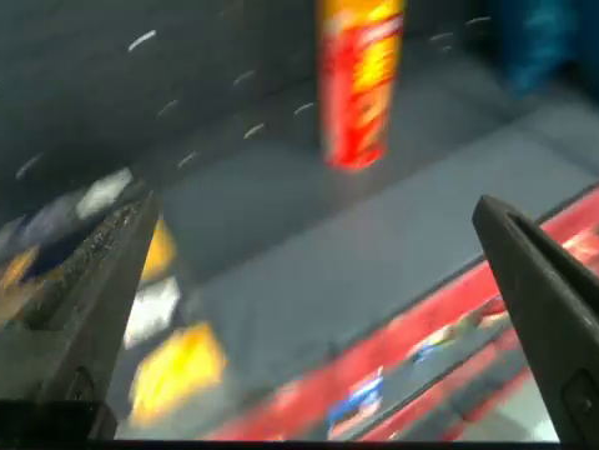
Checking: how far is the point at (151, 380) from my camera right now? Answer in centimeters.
33.0 cm, roughly.
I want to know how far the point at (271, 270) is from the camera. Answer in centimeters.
Looks like 40.0 cm.
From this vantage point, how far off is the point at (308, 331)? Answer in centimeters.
About 35.7 cm from the camera.
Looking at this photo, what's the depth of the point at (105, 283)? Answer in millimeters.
Roughly 87 mm.
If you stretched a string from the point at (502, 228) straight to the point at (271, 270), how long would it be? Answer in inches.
The distance is about 12.0 in.
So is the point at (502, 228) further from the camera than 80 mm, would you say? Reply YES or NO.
YES
